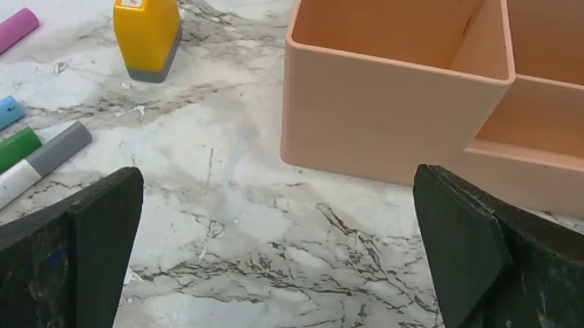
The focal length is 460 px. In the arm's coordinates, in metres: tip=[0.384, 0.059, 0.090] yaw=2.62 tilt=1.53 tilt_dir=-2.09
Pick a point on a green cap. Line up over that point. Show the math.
Green cap: at (21, 144)
Where the gripper would land: (272, 259)
Offset right in the picture ~ -0.125 m
Offset up in the picture ~ 0.054 m
Picture right, in the arm's axes = (cos(yaw), sin(yaw)) = (cos(2.62), sin(2.62)) = (-0.867, 0.498)
Picture up, in the arm's axes = (-sin(yaw), cos(yaw)) = (-0.498, -0.867)
Move = offset right * picture right + offset up * picture up = -0.125 * (-0.867, 0.498) + 0.054 * (-0.498, -0.867) = (0.081, -0.109) m
Target = tip + move = (0.384, 0.059) + (0.081, -0.109) = (0.465, -0.050) m
Length of the move = sqrt(0.081**2 + (-0.109)**2) = 0.136 m
Already lined up (within 0.02 m)? 0.136 >= 0.02, so no
